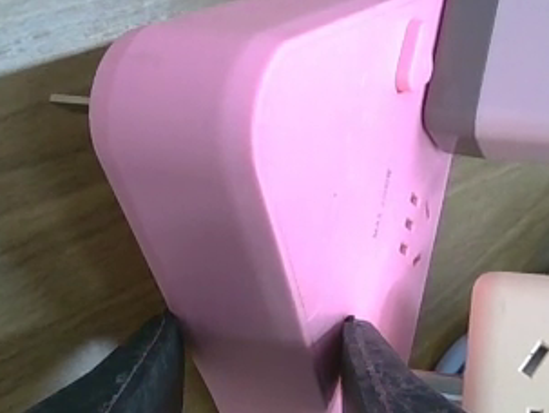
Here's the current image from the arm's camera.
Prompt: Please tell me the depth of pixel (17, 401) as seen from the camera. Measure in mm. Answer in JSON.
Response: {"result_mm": 154}

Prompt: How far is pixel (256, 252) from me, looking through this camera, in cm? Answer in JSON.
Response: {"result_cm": 11.8}

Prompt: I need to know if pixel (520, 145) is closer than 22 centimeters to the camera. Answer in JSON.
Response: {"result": true}

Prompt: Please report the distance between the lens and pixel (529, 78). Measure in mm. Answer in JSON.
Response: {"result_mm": 159}

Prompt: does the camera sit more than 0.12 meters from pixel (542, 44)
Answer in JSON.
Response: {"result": true}

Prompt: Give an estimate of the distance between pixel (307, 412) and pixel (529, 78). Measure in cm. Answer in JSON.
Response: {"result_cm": 8.9}

